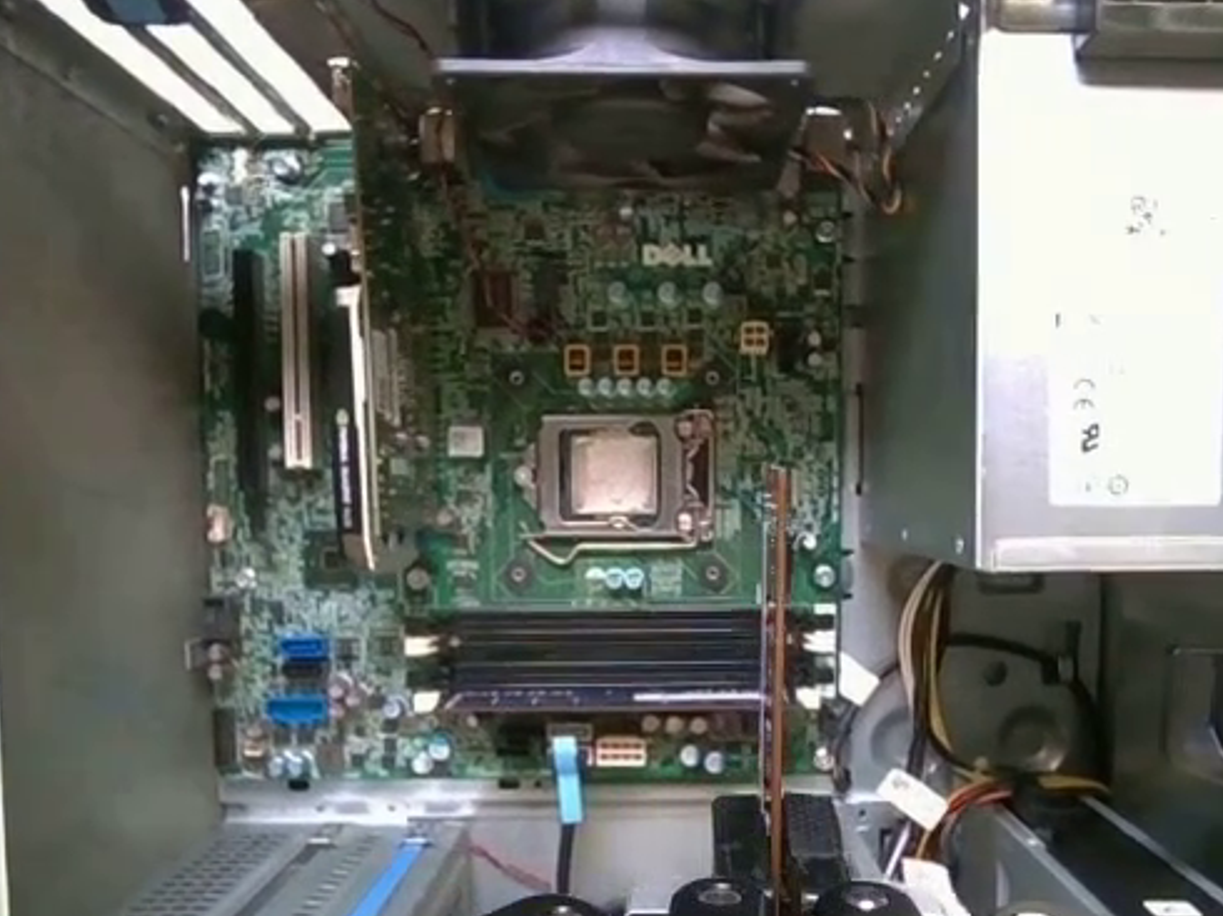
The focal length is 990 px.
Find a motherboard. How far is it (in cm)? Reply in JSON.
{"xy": [500, 415], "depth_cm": 38.0}
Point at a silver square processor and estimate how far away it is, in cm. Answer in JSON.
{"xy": [610, 465], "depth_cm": 37.7}
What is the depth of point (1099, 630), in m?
0.399
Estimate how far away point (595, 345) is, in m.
0.378
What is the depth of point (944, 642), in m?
0.389
